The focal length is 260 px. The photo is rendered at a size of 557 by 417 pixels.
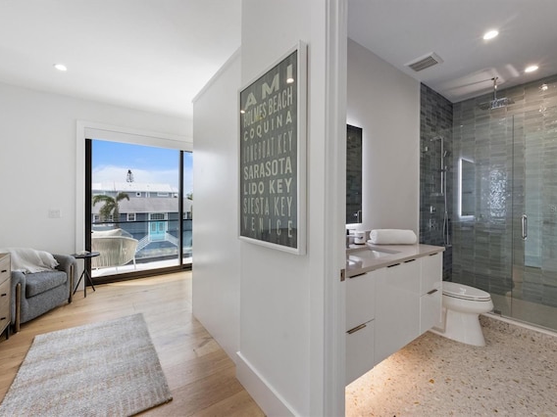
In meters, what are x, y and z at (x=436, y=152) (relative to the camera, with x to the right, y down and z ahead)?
(1.90, -0.68, 3.13)

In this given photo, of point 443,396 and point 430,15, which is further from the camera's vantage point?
point 430,15

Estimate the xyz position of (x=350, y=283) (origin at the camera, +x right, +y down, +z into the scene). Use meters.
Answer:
(0.38, 0.40, 1.37)

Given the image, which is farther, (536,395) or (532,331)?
(532,331)

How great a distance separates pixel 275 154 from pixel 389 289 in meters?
1.11

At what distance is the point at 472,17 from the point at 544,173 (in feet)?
6.44

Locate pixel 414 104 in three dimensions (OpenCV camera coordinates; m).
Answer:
(1.46, -1.13, 2.79)

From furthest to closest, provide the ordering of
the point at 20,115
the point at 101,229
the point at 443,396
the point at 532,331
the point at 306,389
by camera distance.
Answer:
1. the point at 101,229
2. the point at 20,115
3. the point at 532,331
4. the point at 443,396
5. the point at 306,389

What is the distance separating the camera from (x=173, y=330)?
2.43 metres

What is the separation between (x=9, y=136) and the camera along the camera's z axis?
309 centimetres

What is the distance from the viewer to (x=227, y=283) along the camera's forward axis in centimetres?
207

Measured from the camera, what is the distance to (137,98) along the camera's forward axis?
11.6 feet

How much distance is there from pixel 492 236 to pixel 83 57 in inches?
194

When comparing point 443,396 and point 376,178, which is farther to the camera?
point 376,178

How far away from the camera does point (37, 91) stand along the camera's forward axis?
3256mm

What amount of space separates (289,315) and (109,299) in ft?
9.88

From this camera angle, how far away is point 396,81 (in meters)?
2.62

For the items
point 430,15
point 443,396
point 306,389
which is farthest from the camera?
point 430,15

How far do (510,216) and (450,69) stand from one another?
1.82 meters

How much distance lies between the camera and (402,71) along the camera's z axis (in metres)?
2.66

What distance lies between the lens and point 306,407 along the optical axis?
1223mm

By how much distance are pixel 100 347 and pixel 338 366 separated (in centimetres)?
207

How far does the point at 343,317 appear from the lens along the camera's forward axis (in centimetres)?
116
